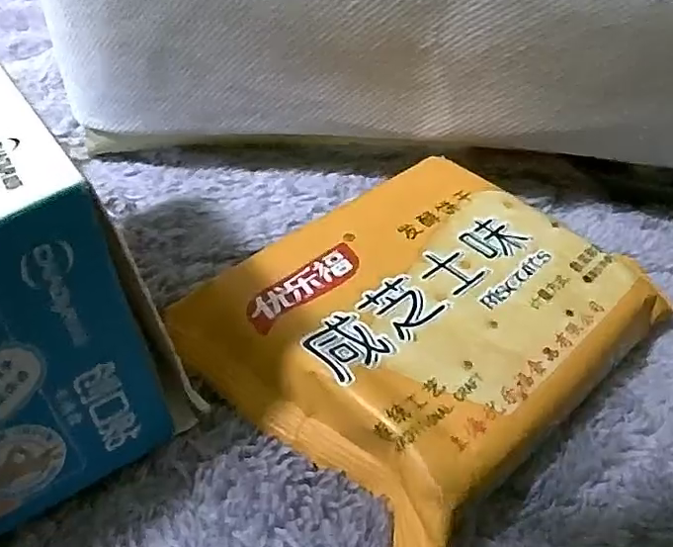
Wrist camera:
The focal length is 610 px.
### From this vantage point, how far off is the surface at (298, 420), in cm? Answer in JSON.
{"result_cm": 11.3}

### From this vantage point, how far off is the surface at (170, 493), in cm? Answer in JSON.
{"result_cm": 11.2}

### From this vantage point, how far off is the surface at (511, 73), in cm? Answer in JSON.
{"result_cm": 13.2}

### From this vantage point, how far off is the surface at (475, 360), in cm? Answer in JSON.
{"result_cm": 11.3}

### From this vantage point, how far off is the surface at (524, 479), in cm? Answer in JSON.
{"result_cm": 11.5}

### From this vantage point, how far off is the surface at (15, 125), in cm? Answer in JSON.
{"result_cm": 9.3}

